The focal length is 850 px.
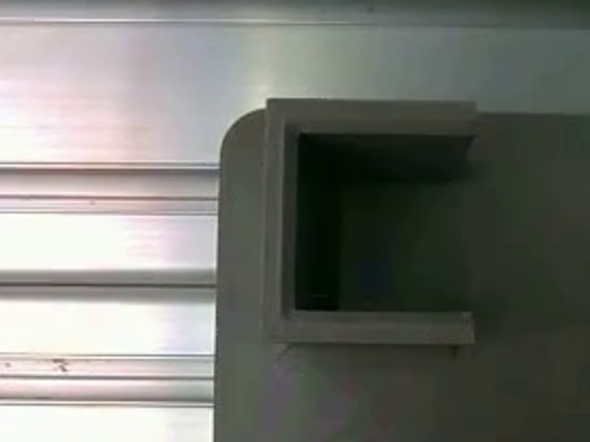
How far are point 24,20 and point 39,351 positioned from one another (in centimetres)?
7.1

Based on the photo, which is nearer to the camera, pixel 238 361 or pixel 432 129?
pixel 432 129

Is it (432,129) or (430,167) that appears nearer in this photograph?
(432,129)

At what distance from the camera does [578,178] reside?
168mm

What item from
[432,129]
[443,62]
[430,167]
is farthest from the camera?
[443,62]

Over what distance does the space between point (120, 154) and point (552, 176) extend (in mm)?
90

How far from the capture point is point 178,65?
187 millimetres

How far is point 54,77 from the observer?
0.621ft

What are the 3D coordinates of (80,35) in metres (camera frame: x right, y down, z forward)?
(-0.045, -0.039, 0.190)

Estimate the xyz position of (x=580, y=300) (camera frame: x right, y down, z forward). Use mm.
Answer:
(57, 16, 165)

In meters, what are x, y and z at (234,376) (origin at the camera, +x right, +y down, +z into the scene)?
(-0.012, 0.032, 0.171)

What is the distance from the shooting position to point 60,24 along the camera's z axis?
0.19 metres

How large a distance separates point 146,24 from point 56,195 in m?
0.04

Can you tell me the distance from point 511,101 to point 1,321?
0.385 feet

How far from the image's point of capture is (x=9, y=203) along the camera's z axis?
189 mm

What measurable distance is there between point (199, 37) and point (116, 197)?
3.8 centimetres

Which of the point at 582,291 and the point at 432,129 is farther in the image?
the point at 582,291

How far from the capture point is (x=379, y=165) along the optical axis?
158 mm

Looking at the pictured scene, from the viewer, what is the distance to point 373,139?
142 millimetres

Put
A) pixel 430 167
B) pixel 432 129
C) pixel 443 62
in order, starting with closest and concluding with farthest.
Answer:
pixel 432 129
pixel 430 167
pixel 443 62

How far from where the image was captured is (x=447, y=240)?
0.17 m

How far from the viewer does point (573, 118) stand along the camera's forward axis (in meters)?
0.17
